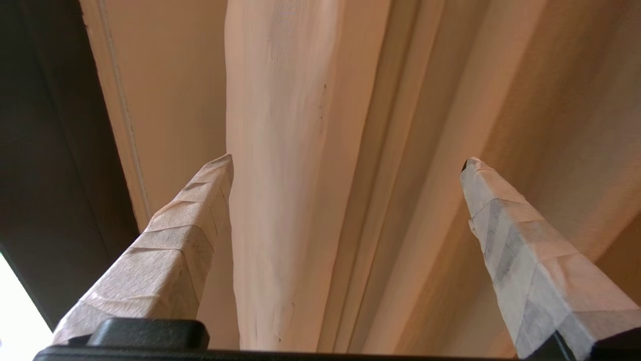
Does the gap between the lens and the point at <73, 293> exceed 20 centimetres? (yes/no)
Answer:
yes
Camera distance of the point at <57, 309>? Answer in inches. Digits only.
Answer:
16.1
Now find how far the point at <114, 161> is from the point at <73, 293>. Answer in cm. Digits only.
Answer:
19.2
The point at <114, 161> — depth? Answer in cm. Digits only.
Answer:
35.6
